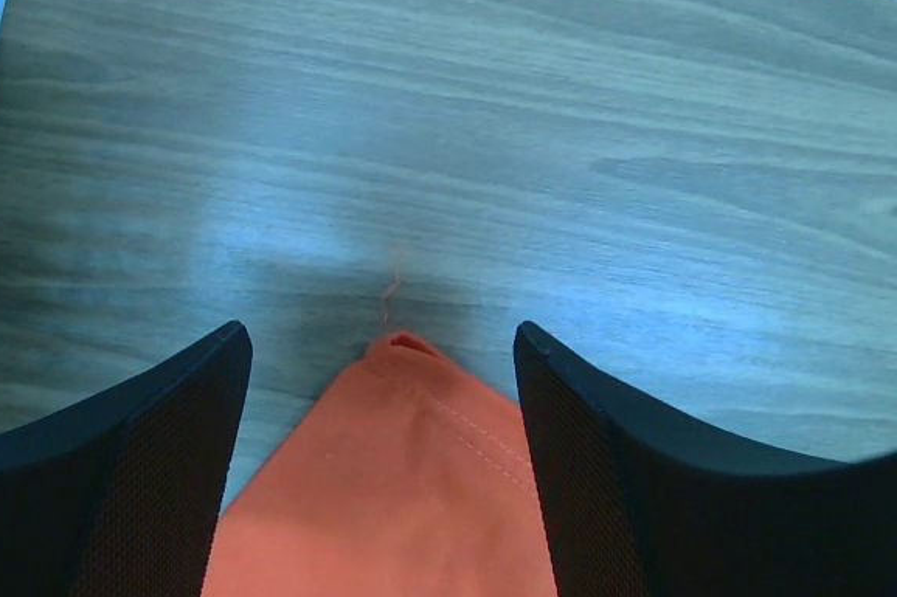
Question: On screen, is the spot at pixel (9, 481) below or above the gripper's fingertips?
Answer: Below.

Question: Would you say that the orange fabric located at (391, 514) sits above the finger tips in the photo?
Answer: No.

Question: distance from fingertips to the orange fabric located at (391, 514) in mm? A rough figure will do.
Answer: About 71 mm.

